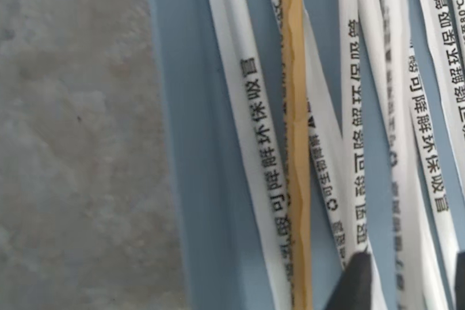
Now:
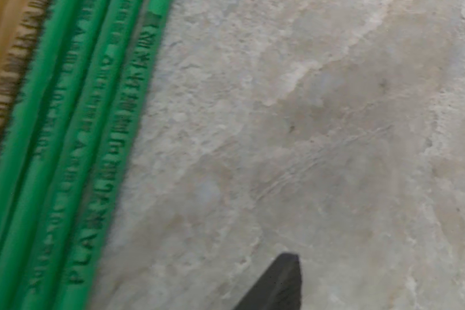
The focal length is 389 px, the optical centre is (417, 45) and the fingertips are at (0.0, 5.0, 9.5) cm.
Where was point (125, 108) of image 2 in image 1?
out of view
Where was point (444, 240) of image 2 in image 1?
[57, 164]
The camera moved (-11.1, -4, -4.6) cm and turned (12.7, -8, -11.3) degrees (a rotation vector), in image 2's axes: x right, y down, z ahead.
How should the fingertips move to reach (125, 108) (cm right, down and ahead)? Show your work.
In image 1: out of view, so can't triangulate
Depth ≈ 14.2 cm
Right of the camera = (x − centre x) × depth / focal length = (125 − 417) × 14.2 / 389 = -10.7 cm
Down from the camera = (y − centre y) × depth / focal length = (108 − 45) × 14.2 / 389 = 2.3 cm
From the fingertips = (right, down, depth) − fingertips = (-10.7, 2.3, 14.2) − (0.0, 5.0, 9.5) = (-10.7, -2.7, 4.7) cm
Would the fingertips close on that exact spot? no
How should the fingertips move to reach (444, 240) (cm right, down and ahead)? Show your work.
In image 1: (57, 164)
Lens distortion: small
Without the rotation = (57, 164) rotated by (-12.7, 8, 11.3) degrees = (103, 178)
Disparity in x = 103 − 444 = -341 px
Pixels from centre = 103 − 417 = -314 px
Depth = (focal length × move right − pixels from centre × move ahead) / disparity = (389 × (-11.1) − (-314) × (-4.6)) / (-341) = (-4317.9 − 1444.4) / (-341) = -5762.3 / (-341) = 16.9 cm
Right of the camera ≈ 1.2 cm
Down from the camera ≈ 7.9 cm
From the fingertips = (right, down, depth) − fingertips = (1.2, 7.9, 16.9) − (0.0, 5.0, 9.5) = (1.2, 2.9, 7.4) cm
Would the fingertips close on that exact spot? no
